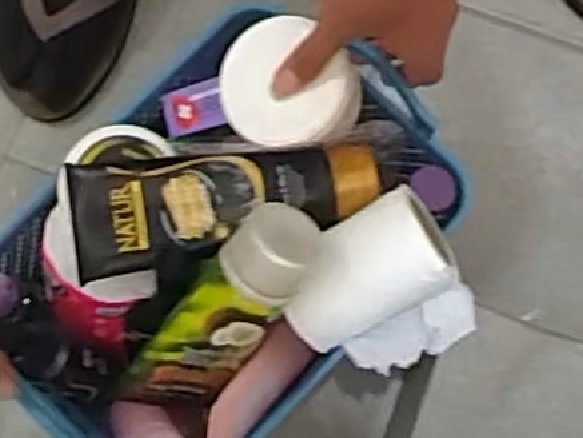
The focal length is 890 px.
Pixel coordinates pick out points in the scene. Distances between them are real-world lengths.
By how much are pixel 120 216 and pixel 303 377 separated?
0.153 meters

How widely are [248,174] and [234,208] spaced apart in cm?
2.3

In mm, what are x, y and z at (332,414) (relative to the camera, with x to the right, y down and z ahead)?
(30, 145, 663)

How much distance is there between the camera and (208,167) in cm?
55.0

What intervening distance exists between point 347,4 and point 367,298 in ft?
0.556

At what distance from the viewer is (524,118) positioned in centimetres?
72.0

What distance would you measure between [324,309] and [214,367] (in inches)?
3.30

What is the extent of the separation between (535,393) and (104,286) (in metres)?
0.281

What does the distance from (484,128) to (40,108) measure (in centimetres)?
35.0

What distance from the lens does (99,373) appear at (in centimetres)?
58.1

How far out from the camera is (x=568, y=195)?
0.714m

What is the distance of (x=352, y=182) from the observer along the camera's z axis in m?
0.550

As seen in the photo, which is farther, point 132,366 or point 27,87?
point 27,87

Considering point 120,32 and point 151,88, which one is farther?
point 120,32

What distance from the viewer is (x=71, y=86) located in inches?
27.12

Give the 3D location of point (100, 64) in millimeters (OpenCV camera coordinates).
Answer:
(-153, -124, 706)

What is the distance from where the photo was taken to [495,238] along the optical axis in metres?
0.703

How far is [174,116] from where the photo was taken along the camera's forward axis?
60.7 cm

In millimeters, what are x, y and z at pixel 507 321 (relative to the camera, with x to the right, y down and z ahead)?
(140, 66, 589)

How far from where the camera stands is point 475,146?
71.4 centimetres

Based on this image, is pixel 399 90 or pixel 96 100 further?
pixel 96 100
